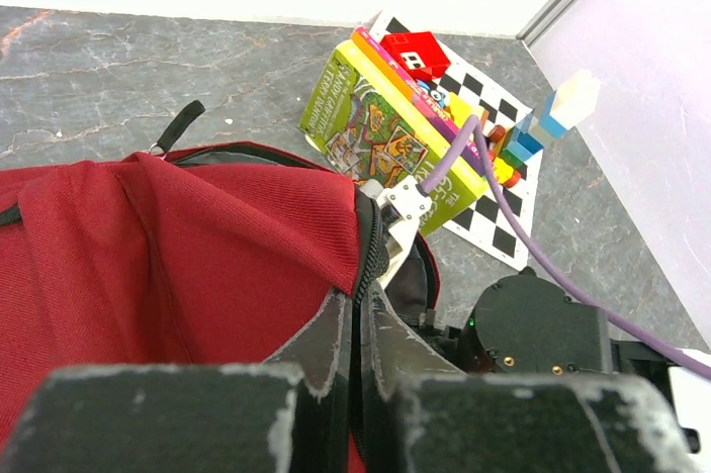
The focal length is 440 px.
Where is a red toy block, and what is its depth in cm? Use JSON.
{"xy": [415, 50], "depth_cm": 66.4}
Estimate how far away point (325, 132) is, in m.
0.491
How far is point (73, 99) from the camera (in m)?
0.412
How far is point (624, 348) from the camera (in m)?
0.257
